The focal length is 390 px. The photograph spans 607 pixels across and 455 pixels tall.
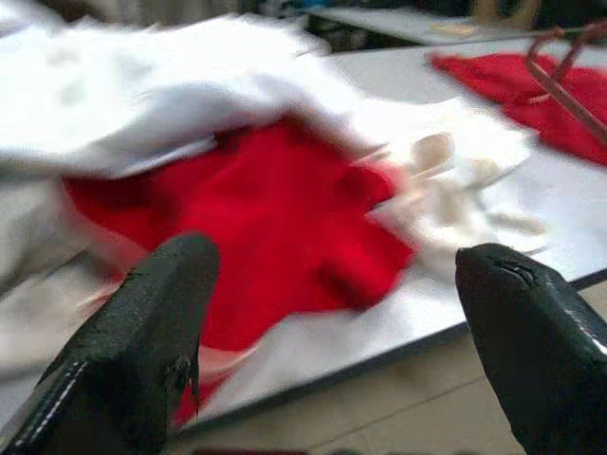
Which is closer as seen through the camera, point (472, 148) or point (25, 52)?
point (25, 52)

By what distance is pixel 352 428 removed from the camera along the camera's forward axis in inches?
35.04

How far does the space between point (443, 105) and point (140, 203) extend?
330mm

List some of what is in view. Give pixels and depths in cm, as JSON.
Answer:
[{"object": "red garment", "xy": [274, 227], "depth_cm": 20.6}]

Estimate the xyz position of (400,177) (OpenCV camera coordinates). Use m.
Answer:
(0.080, -0.044, 0.326)

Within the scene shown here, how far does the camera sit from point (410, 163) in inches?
13.35

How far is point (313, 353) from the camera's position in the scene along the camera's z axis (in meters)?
0.22

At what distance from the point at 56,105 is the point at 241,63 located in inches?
4.03

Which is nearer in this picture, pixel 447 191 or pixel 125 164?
pixel 125 164

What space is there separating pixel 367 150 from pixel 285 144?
7.4 centimetres

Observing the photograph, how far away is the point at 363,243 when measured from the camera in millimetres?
254

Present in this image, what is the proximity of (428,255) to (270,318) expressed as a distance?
0.13m

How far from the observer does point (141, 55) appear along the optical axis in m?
0.20

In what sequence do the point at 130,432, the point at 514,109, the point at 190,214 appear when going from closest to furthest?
the point at 130,432
the point at 190,214
the point at 514,109

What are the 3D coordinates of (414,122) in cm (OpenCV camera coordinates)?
(11.5, -11.3, 40.6)

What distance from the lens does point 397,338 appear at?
22.8 centimetres

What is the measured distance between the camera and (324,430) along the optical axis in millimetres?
886

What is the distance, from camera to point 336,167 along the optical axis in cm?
27.7
